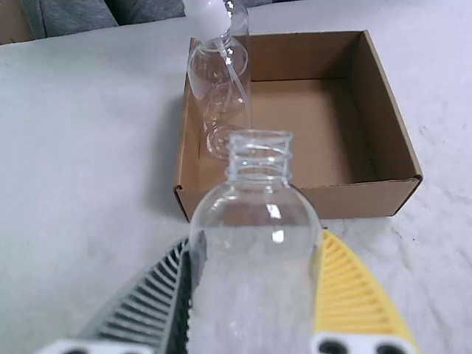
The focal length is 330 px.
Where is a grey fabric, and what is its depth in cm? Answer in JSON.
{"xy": [51, 18], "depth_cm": 36.9}
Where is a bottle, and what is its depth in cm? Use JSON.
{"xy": [218, 60], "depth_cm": 21.7}
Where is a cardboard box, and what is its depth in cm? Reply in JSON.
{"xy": [320, 88], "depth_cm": 31.8}
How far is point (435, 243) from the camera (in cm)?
23.8
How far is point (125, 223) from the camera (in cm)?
24.9
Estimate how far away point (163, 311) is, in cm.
8.7
